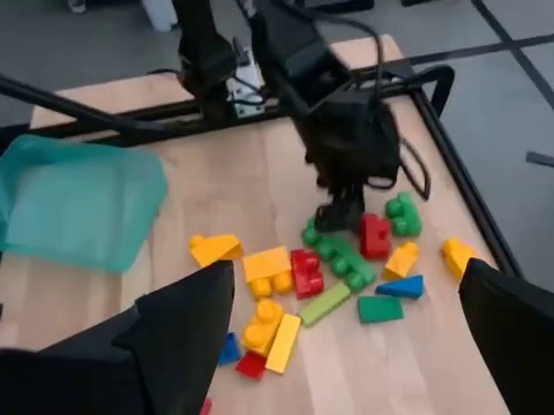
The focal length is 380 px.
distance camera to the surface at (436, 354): 45.8 cm
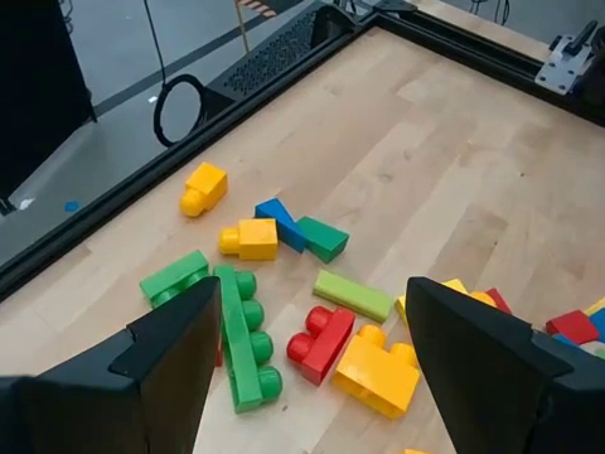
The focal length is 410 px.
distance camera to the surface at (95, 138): 160.0 cm
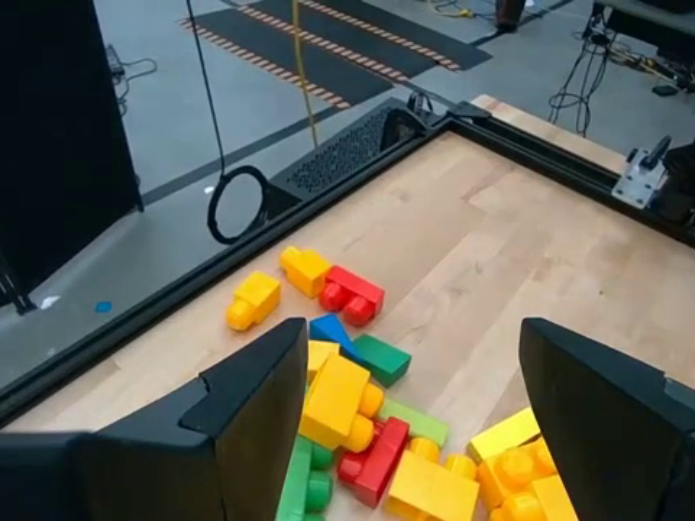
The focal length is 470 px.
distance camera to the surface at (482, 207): 65.4 cm
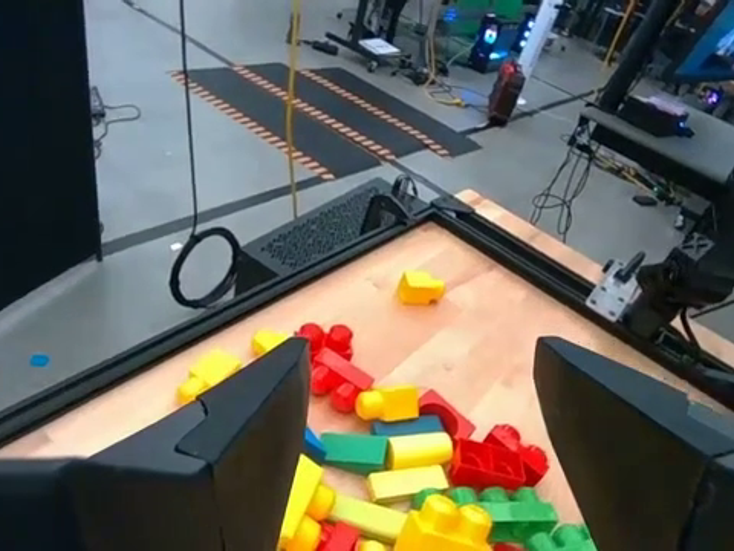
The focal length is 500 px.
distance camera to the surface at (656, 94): 118.4 cm
